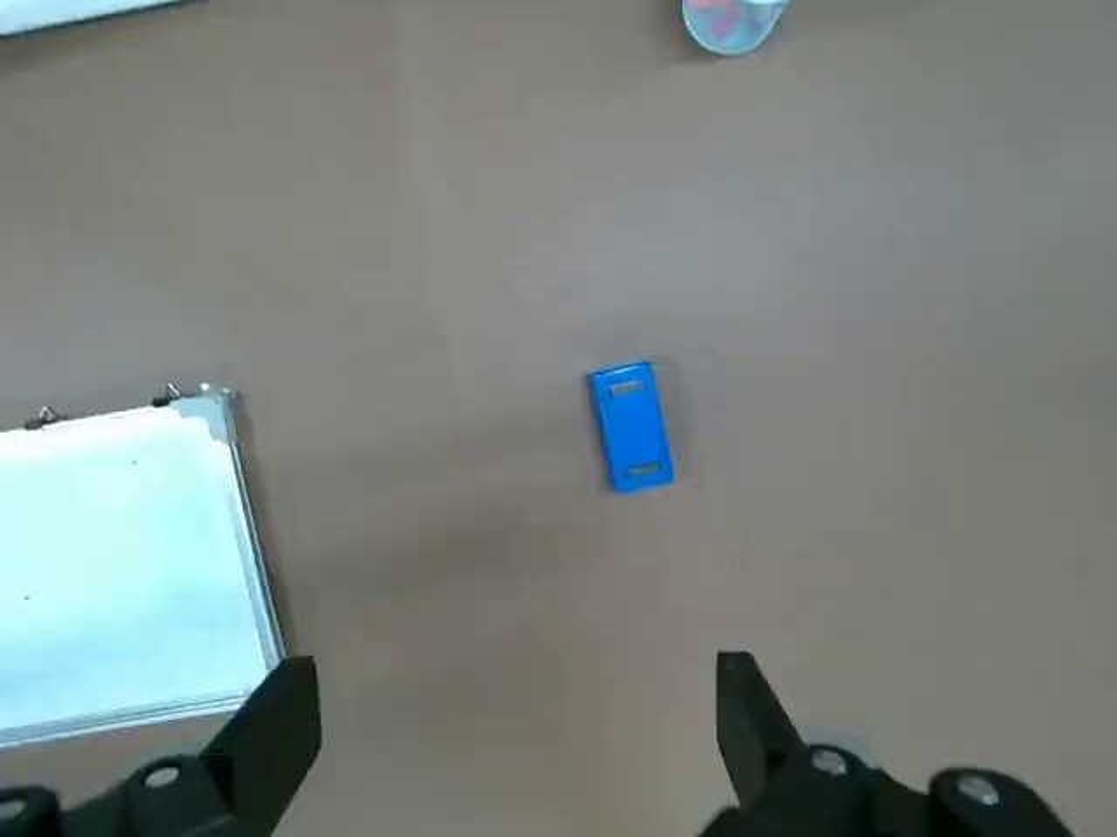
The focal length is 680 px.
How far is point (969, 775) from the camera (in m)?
0.094
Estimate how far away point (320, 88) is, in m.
0.578
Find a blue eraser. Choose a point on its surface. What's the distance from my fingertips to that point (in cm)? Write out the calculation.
Where the fingertips would meet: pixel (523, 658), depth ≈ 15.6 cm
Blue eraser: pixel (625, 396), depth ≈ 57.9 cm
Ahead = object depth − fingertip depth = 57.9 − 15.6 = 42.3 cm
Right of the fingertips ≈ 6.4 cm
Down from the fingertips ≈ -7.6 cm
Total distance = √(ahead² + right² + down²) = √(42.3² + 6.4² + (-7.6)²) = 43.5 cm
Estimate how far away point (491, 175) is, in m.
0.585
